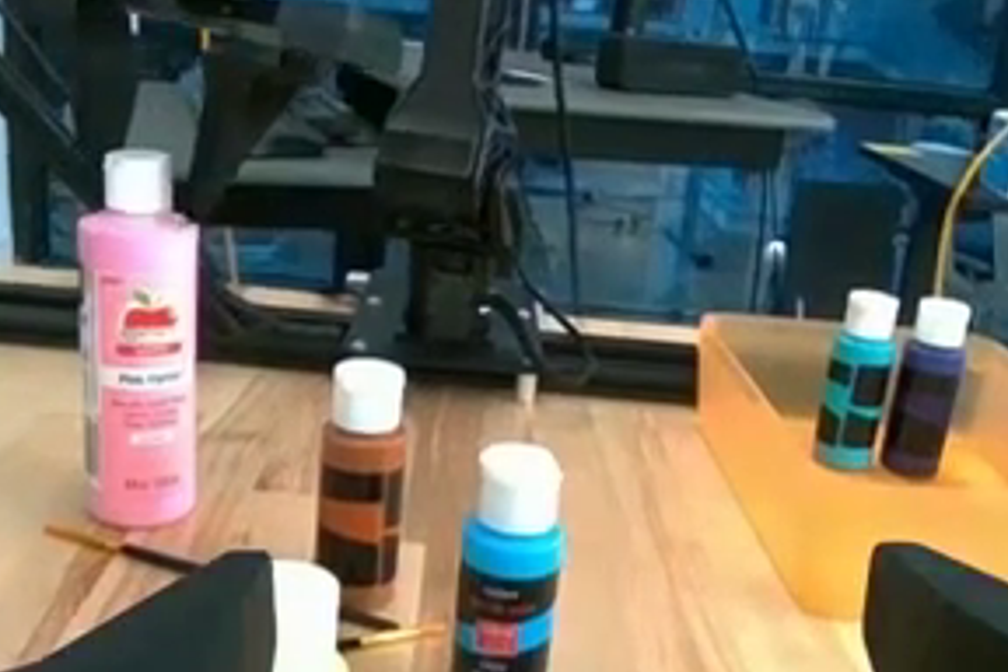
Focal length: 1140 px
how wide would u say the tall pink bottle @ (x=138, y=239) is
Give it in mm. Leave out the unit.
46
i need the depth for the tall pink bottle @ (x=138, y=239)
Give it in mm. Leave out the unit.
466
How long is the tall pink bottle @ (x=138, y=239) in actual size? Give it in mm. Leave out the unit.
164
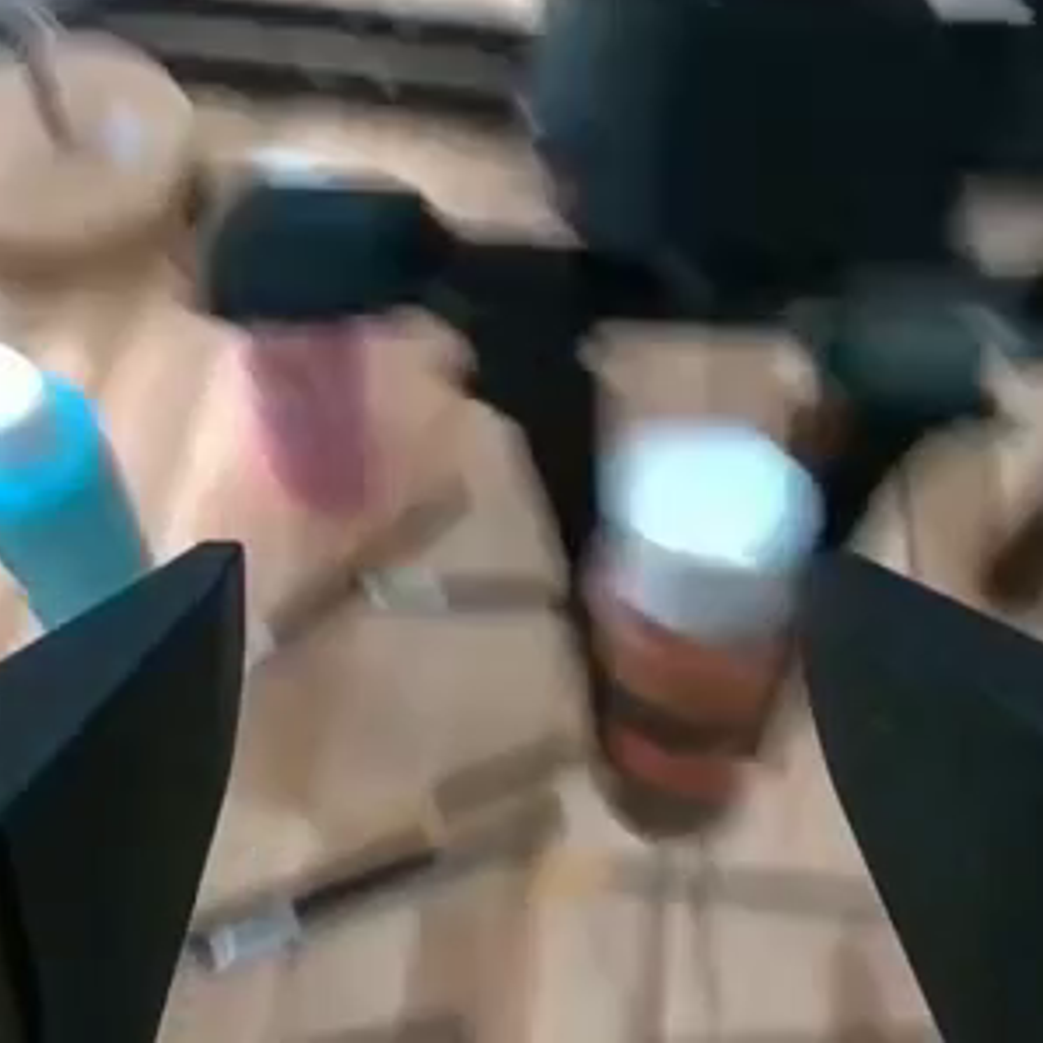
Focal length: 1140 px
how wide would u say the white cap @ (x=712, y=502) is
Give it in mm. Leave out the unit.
31
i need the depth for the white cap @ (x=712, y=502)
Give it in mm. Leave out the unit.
171
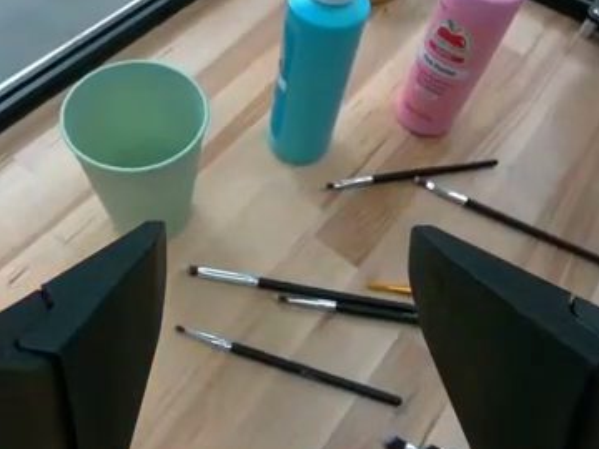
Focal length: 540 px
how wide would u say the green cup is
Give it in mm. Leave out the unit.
76
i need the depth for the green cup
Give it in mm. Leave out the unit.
343
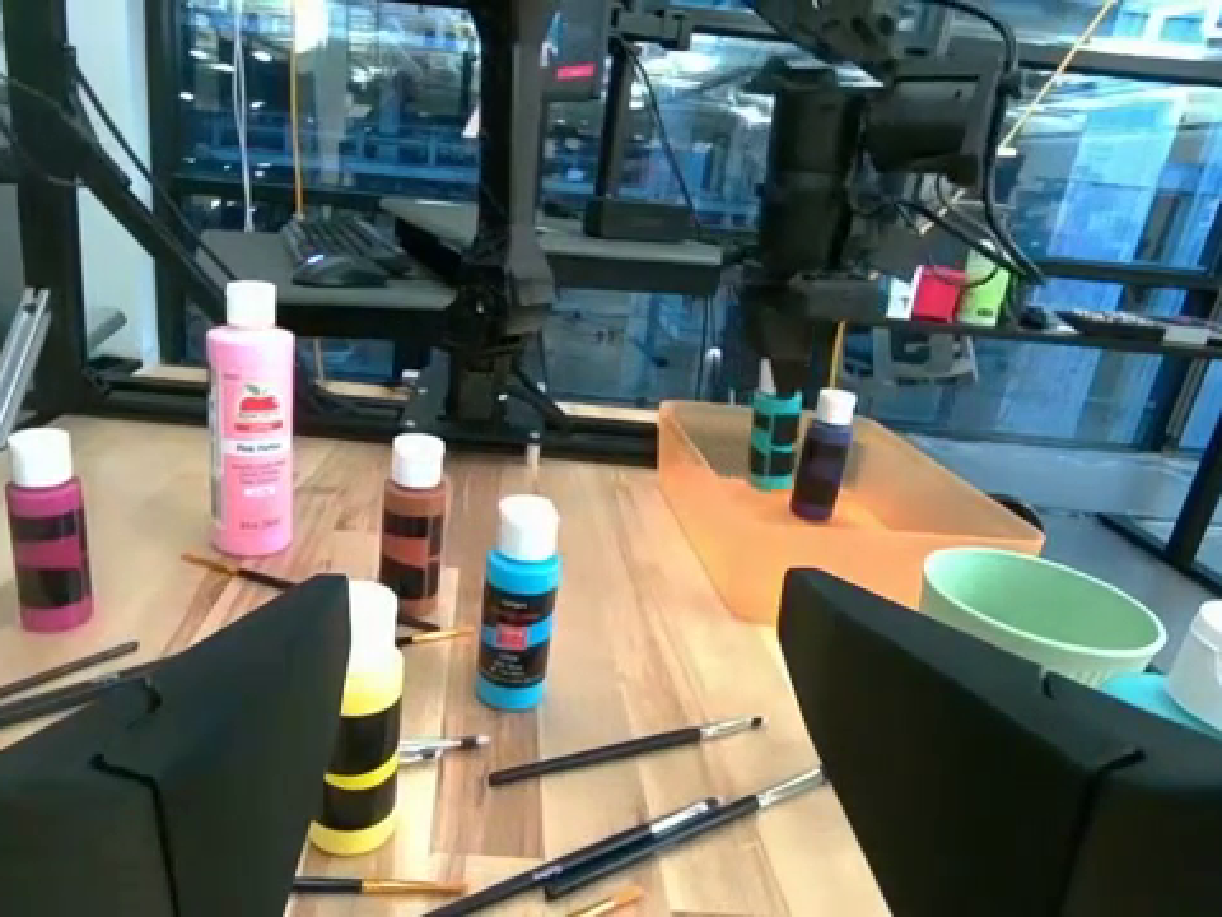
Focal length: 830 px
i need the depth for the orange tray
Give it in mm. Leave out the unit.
603
